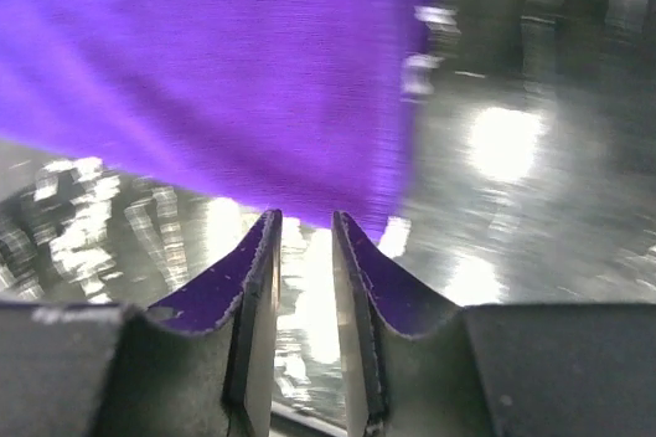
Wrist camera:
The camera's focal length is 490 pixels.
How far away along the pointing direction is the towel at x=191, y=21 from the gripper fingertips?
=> Something like 4 in.
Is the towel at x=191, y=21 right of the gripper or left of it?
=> The towel at x=191, y=21? left.
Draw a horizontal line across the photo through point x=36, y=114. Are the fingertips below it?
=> Yes.
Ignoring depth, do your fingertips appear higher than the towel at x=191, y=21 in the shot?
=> No.
